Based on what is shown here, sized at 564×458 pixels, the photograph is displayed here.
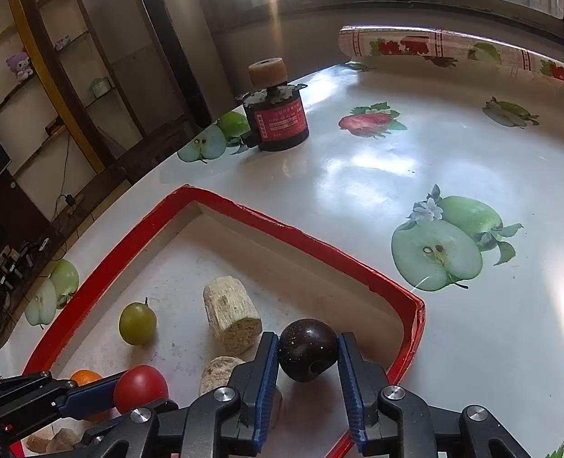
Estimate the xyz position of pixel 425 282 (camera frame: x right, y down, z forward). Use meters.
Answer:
(0.082, 0.029, 0.143)

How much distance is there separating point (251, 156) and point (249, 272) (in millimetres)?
152

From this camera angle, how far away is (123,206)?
0.867 ft

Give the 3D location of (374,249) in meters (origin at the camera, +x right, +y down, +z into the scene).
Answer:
(0.057, 0.012, 0.168)

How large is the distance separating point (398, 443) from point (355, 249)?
0.129 metres

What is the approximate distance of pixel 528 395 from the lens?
0.080 metres

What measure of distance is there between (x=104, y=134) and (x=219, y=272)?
190.5 cm

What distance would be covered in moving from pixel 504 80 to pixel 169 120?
76.82 inches

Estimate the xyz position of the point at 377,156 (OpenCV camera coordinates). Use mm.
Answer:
(83, -66, 234)

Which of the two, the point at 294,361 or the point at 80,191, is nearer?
the point at 294,361

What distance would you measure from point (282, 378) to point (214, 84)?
191.9cm

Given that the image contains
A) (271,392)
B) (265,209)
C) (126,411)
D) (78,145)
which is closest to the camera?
(271,392)

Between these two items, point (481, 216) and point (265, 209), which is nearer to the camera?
point (481, 216)

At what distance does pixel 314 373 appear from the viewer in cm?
10.8

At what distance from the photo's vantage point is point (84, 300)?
0.592 feet

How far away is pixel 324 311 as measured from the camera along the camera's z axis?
147mm

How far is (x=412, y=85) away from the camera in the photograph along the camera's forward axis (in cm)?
34.1

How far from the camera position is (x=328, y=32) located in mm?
1168

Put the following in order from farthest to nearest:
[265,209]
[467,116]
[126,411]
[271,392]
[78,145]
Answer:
[78,145]
[467,116]
[265,209]
[126,411]
[271,392]

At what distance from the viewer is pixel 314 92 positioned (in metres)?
0.375

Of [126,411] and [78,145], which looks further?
[78,145]

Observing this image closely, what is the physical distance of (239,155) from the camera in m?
0.296

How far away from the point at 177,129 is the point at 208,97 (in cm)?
43.8
